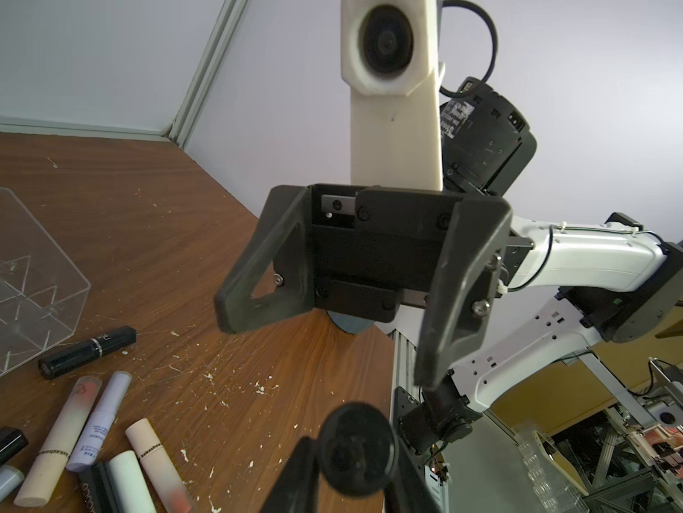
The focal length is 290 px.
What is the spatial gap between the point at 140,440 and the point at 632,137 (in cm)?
83.6

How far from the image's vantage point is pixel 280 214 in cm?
12.6

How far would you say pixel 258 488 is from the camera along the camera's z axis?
292 millimetres

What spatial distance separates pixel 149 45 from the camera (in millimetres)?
542

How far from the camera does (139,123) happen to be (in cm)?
63.3

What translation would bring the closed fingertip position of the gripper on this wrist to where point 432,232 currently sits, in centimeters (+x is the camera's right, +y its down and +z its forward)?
(4.1, -6.7, 4.4)

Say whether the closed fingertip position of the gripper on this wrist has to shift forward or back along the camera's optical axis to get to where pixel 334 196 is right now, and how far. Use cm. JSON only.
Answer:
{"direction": "forward", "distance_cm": 6.4}

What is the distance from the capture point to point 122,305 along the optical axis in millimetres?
340

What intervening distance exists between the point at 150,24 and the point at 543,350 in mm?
780

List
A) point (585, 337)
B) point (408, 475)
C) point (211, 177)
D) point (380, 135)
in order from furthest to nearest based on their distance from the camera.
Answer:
point (211, 177), point (585, 337), point (380, 135), point (408, 475)

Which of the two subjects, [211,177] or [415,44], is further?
[211,177]

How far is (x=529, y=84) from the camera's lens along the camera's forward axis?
541mm

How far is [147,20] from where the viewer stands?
1.677 ft

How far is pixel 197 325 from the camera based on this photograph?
0.39 m

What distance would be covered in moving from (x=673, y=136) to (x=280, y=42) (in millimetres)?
748

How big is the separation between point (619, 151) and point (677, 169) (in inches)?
4.04

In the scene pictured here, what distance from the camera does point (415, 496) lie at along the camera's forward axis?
6.2 centimetres

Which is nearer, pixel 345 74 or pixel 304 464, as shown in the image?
pixel 304 464

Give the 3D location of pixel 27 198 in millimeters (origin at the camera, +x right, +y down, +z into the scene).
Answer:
(-377, -64, 359)

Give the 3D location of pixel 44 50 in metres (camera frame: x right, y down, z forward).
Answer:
(-0.412, -0.267, 0.430)

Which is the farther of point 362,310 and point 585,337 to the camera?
point 585,337

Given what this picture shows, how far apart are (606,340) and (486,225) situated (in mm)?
386

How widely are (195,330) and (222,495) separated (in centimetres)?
18.3

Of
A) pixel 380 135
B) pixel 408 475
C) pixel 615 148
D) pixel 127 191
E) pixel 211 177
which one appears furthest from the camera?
pixel 211 177

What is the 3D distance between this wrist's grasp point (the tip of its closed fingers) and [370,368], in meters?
0.51

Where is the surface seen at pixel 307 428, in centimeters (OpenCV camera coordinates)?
(-4.7, 22.3, 38.3)

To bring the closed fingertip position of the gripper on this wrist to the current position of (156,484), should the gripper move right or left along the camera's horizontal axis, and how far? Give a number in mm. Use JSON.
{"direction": "left", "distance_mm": 162}
